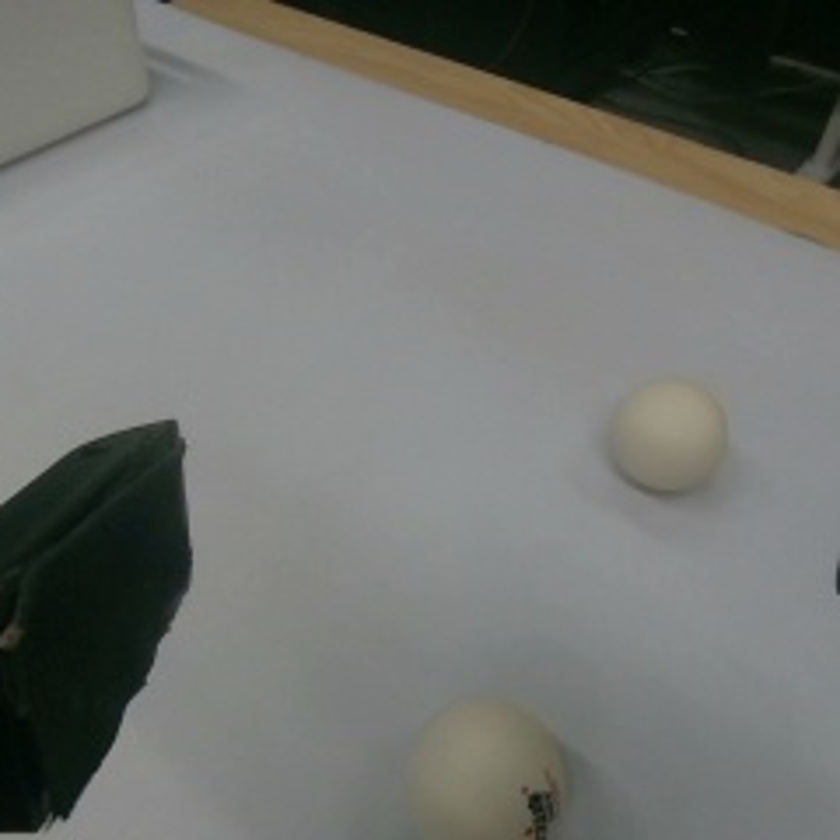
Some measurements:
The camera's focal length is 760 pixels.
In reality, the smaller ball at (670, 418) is 3.7 centimetres wide.
